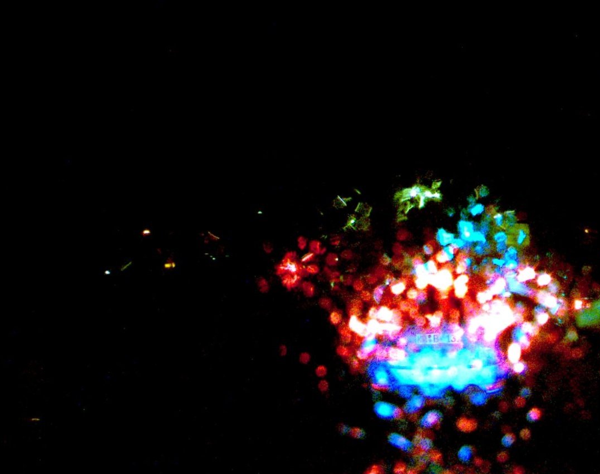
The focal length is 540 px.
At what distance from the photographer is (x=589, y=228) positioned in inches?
1666

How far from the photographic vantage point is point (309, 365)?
383 inches

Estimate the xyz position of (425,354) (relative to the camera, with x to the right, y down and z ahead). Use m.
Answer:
(1.26, 1.18, 5.38)

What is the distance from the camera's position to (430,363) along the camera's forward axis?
5346 mm

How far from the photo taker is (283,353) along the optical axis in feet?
37.9

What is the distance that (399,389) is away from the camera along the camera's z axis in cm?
540

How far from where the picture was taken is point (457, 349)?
5.28 metres

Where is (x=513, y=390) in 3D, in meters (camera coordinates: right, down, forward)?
(2.10, 1.53, 5.05)

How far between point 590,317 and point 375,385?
619cm

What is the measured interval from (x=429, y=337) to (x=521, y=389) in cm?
107

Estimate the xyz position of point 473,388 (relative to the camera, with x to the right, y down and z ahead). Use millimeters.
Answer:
(1711, 1509, 5166)

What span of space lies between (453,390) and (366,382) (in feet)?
3.00

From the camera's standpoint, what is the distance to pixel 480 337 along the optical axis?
5224mm

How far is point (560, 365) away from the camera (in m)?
7.96

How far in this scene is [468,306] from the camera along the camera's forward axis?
529cm
